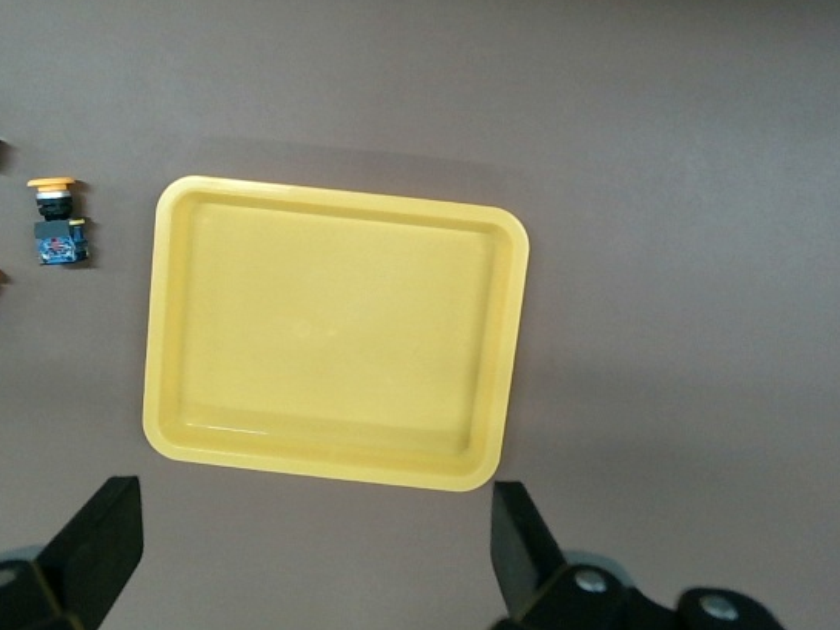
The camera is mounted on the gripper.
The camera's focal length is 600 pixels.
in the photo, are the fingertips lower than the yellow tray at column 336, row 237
yes
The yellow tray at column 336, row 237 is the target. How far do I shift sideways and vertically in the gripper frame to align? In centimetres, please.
1.0 left, 5.1 up
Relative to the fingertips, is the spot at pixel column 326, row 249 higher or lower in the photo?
higher
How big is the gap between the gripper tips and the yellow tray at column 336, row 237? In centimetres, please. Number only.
40.3
